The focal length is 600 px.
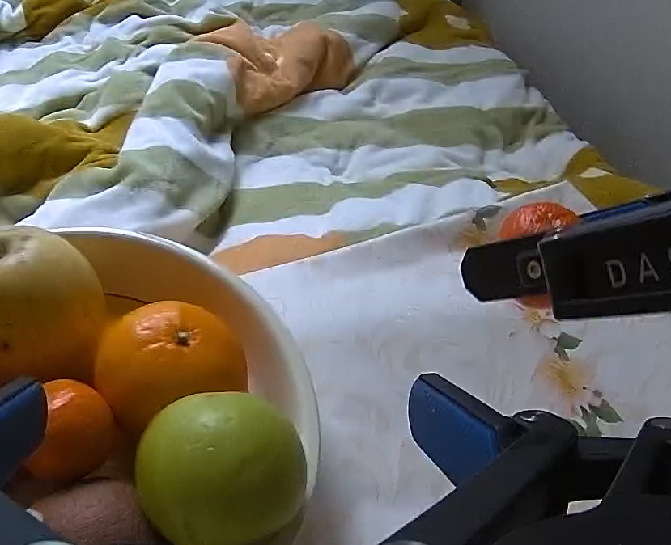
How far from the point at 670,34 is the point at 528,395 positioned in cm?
73.2

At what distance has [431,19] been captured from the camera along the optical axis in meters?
0.976

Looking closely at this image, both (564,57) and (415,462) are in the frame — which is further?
(564,57)

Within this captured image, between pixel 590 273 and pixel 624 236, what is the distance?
0.043 feet

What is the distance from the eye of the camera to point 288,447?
0.174m

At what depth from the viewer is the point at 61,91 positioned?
70.9 centimetres

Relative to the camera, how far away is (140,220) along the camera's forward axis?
0.481 metres

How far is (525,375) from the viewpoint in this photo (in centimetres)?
27.9

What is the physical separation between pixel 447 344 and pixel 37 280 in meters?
0.185

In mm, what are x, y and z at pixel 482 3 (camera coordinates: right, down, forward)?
(327, -554, 1160)

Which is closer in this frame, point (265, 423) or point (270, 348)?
point (265, 423)

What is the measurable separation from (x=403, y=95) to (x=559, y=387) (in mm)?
583

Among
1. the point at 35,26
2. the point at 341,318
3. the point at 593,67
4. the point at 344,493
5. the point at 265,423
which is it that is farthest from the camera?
the point at 593,67

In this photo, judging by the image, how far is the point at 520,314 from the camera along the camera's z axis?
0.305m

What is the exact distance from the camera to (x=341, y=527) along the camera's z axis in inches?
8.52

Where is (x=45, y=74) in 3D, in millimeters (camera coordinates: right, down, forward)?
(-398, -278, 741)

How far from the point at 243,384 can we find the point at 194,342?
2.7cm

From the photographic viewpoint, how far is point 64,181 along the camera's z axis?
52.5 cm

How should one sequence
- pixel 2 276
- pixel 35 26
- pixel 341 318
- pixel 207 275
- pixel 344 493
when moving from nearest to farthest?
pixel 2 276
pixel 344 493
pixel 207 275
pixel 341 318
pixel 35 26

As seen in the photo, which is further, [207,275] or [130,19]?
[130,19]

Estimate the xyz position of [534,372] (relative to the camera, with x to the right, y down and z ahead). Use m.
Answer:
(0.098, 0.048, 0.282)

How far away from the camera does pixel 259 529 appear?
16.4 centimetres

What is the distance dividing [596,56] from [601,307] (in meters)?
0.924
